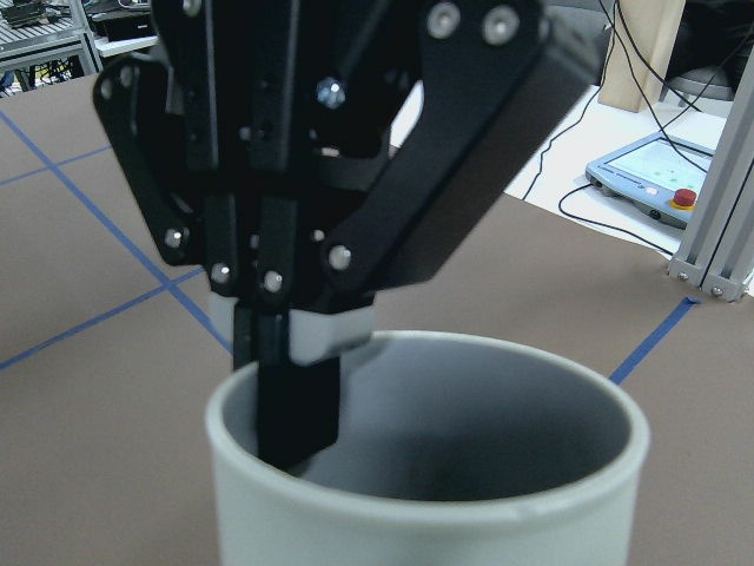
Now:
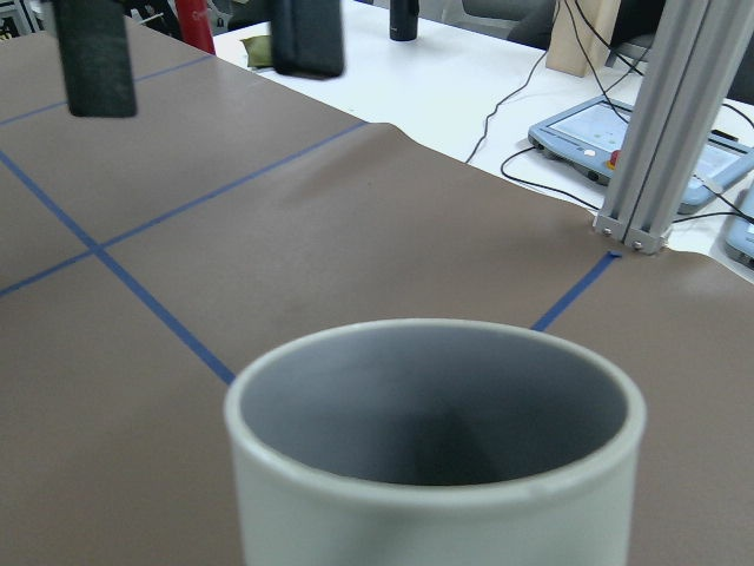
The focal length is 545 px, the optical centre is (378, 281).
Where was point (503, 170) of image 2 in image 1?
[561, 207]
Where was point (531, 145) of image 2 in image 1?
[589, 182]
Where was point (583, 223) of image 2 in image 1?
[657, 267]
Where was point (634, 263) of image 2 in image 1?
[714, 310]
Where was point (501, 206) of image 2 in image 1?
[568, 248]
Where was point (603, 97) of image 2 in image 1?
[661, 133]
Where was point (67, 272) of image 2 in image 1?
[142, 308]
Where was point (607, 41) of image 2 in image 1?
[662, 77]
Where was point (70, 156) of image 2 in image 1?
hidden
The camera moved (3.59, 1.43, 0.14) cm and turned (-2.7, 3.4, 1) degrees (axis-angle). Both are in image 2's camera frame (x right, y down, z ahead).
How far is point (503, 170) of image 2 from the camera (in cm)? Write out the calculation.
Match in image 1: (561, 207)
Lens distortion: small
With the camera's turn undone = (561, 207) rotated by (2.7, -3.4, -1) degrees = (525, 179)
Shift in x = 525 - 503 = 22 px
Pixels from centre = 525 - 378 = 147 px
Depth = (focal length × move right - pixels from centre × move ahead) / shift = (545 × 3.59 - 147 × 0.14) / 22 = (1956.55 - 20.58) / 22 = 1935.97 / 22 = 88.0 cm
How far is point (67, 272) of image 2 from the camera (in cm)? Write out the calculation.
Match in image 1: (142, 308)
Lens distortion: small
With the camera's turn undone = (142, 308) rotated by (2.7, -3.4, -1) degrees = (103, 287)
Shift in x = 103 - 67 = 36 px
Pixels from centre = 103 - 378 = -275 px
Depth = (focal length × move right - pixels from centre × move ahead) / shift = (545 × 3.59 - (-275) × 0.14) / 36 = (1956.55 - (-38.5)) / 36 = 1995.05 / 36 = 55.4 cm
